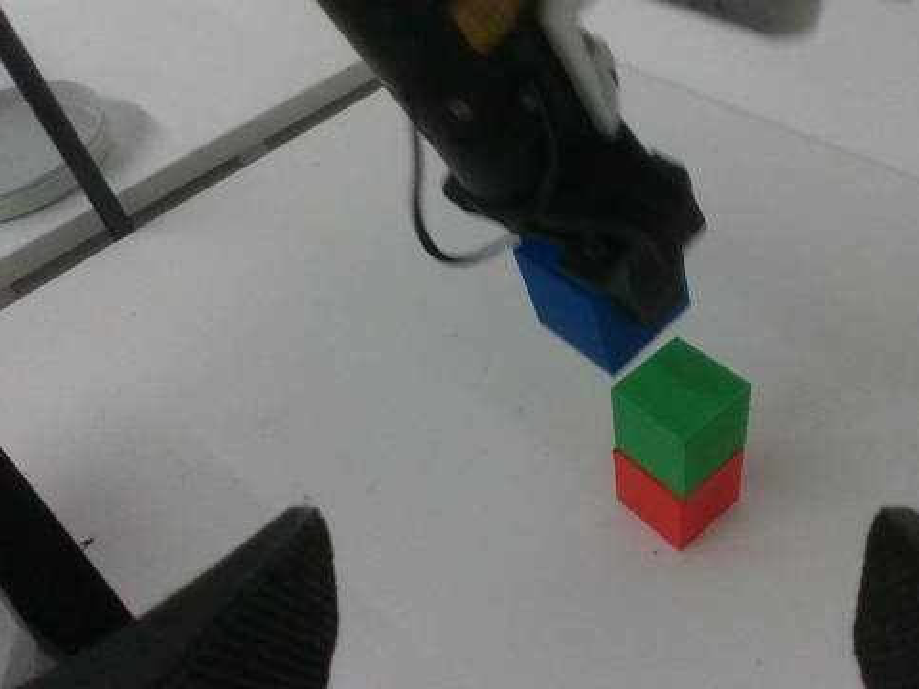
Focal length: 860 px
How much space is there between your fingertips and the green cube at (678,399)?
roughly 31.4 cm
